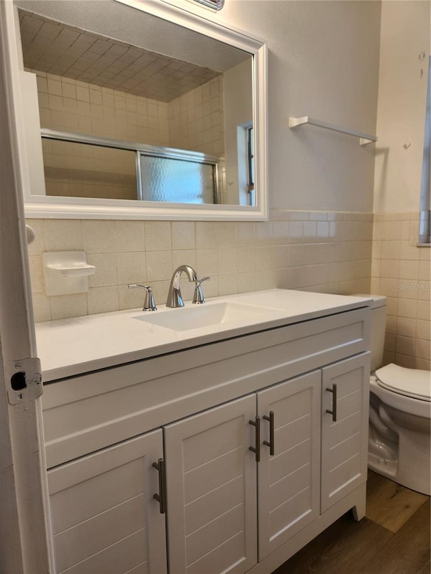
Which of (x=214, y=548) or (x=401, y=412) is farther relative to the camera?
(x=401, y=412)

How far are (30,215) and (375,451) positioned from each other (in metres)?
1.84

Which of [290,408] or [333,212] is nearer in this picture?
[290,408]

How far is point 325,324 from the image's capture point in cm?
122

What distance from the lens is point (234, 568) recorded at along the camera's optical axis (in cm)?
105

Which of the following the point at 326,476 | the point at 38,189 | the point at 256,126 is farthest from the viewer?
the point at 256,126

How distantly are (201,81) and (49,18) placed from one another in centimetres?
56

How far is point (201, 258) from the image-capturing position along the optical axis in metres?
1.46

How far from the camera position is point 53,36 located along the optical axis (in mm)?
1117

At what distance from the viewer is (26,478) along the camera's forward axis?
391 millimetres

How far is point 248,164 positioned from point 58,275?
0.91m

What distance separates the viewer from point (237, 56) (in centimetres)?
150

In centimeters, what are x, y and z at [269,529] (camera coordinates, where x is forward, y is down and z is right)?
(113, 73, 16)

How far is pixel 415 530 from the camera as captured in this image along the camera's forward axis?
1.44m

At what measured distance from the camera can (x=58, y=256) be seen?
1125 millimetres

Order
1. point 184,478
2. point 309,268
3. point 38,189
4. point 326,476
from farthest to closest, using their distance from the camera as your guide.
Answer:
point 309,268
point 326,476
point 38,189
point 184,478

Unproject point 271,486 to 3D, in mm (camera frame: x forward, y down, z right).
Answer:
(1116, 599, 166)

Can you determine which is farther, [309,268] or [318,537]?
[309,268]

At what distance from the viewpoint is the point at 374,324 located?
74.0 inches

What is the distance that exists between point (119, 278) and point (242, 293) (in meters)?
0.55

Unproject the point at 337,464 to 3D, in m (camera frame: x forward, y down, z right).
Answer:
(1.35, 0.65, 0.44)

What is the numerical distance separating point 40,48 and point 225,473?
1.31m

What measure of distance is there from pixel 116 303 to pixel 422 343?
169cm
